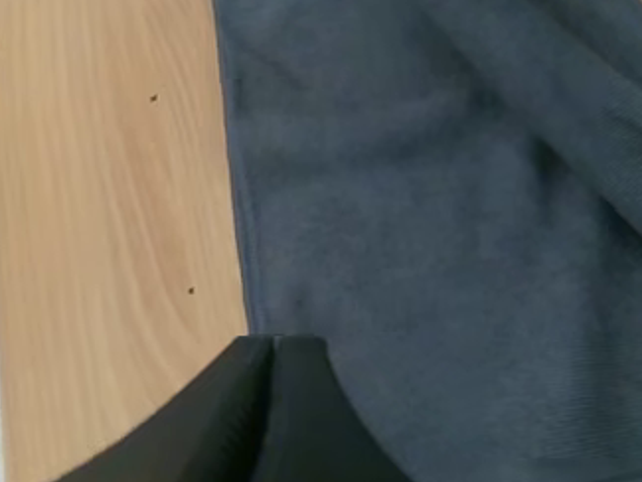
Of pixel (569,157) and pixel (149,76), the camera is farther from pixel (149,76).
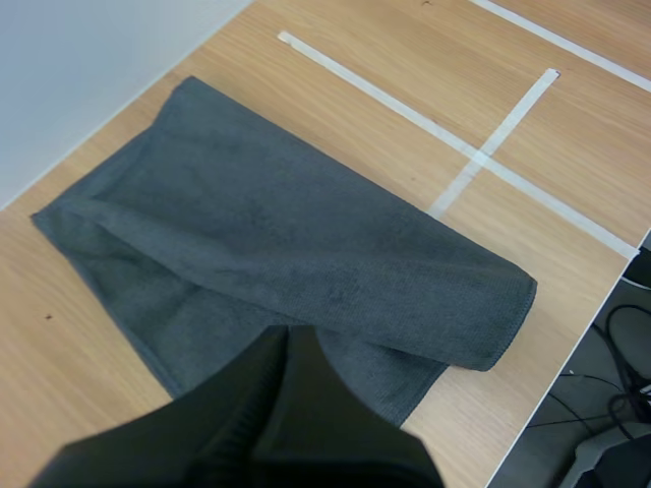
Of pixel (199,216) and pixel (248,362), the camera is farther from pixel (199,216).
